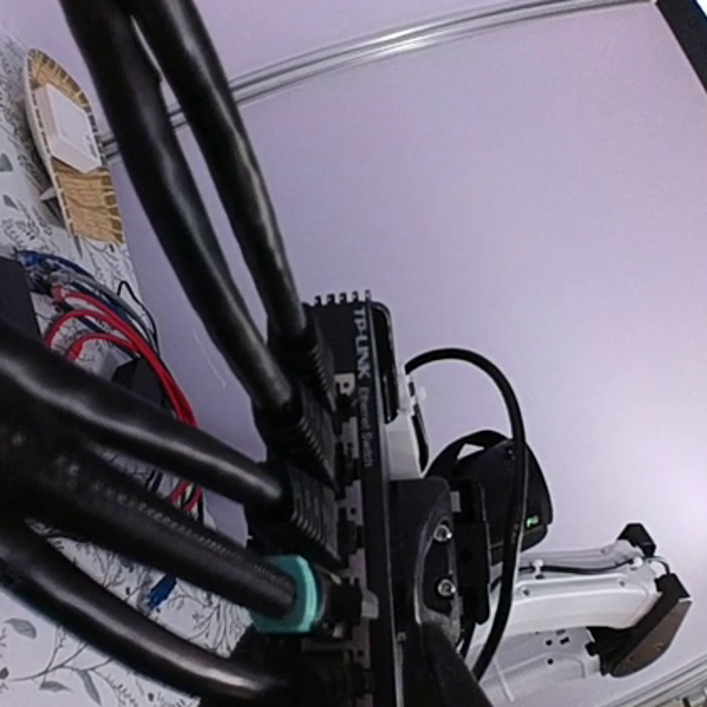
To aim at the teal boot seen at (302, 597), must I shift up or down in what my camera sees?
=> Up.
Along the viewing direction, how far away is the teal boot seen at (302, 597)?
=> ~2.9 inches.
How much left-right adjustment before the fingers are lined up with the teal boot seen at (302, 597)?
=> 0.2 inches to the left.
